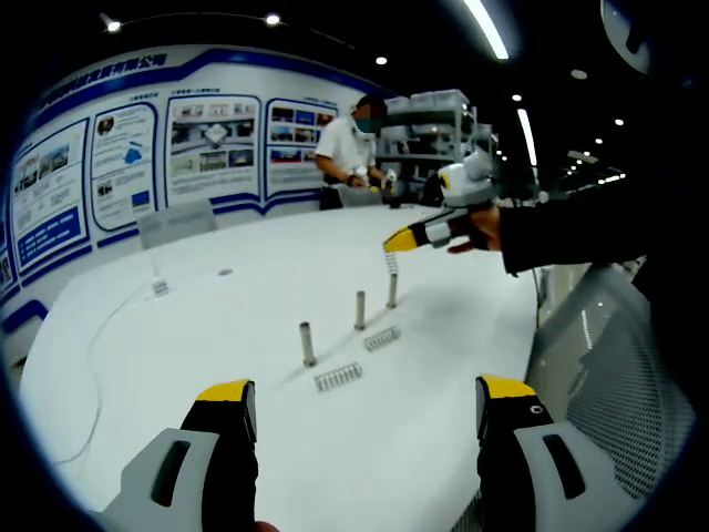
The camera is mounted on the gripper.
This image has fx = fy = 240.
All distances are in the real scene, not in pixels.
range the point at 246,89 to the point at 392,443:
2.64 metres
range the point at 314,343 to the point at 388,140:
3.03 metres
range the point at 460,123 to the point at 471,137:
0.65 metres
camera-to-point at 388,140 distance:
2.70 metres
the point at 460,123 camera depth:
1.85 metres
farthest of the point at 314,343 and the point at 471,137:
the point at 471,137
